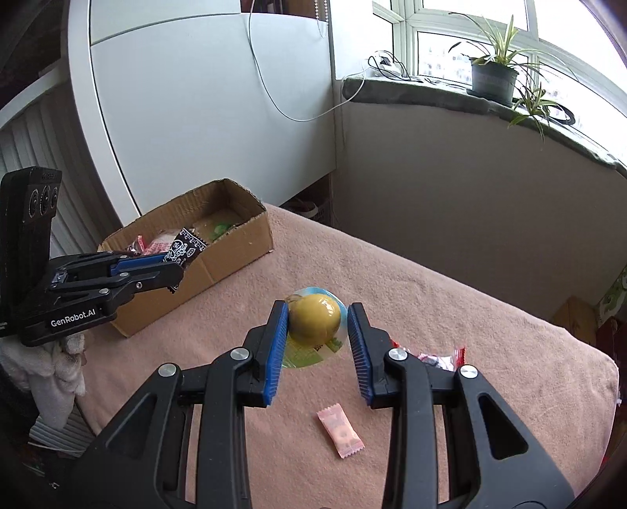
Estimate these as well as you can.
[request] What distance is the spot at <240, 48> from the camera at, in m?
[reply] 0.351
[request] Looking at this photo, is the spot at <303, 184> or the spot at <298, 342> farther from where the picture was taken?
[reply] spot at <303, 184>
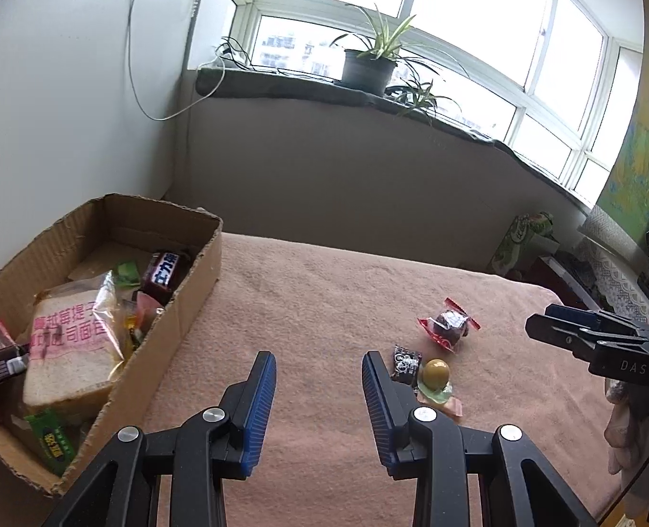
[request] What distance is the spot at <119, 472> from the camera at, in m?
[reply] 0.046
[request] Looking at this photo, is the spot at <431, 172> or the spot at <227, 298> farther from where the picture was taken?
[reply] spot at <431, 172>
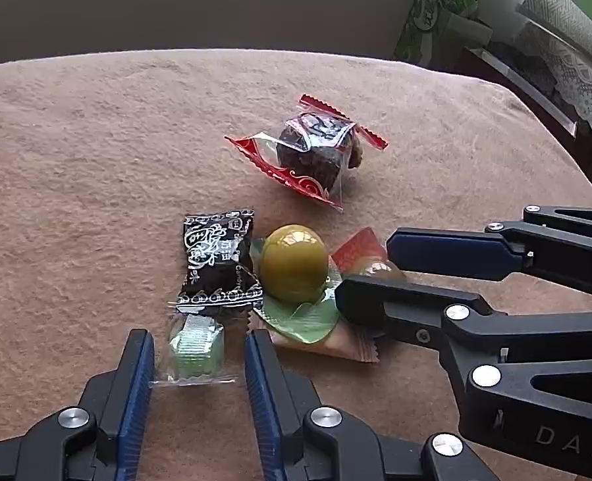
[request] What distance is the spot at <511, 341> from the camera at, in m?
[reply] 0.093
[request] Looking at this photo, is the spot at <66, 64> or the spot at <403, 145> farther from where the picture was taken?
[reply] spot at <403, 145>
